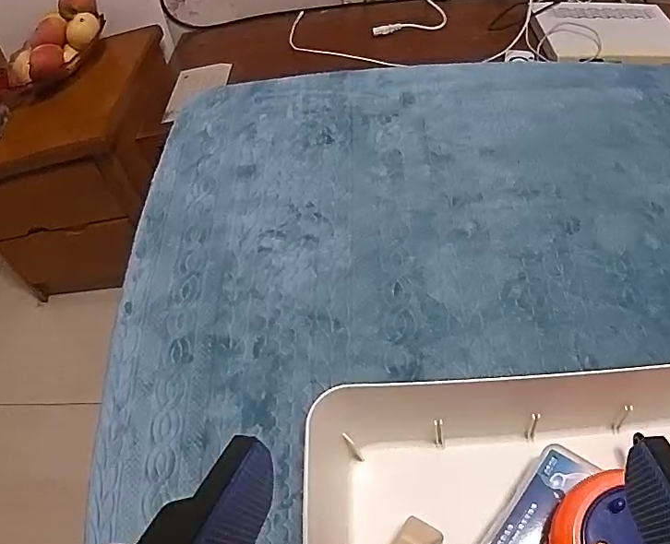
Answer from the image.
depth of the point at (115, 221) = 112 centimetres
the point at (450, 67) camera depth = 57 centimetres
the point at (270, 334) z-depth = 42 centimetres
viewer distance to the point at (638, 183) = 44 centimetres
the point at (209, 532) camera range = 9 centimetres
